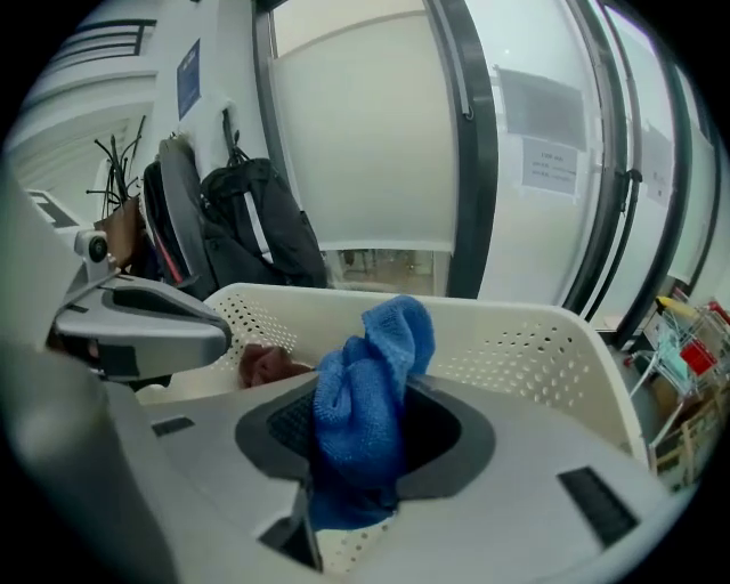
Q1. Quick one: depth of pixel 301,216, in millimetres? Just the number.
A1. 486

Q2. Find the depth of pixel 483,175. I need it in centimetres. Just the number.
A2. 53.7

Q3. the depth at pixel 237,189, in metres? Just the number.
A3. 0.424

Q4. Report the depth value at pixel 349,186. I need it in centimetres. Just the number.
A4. 81.1

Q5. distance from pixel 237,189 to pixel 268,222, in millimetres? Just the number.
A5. 188

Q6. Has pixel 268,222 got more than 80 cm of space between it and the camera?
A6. No.

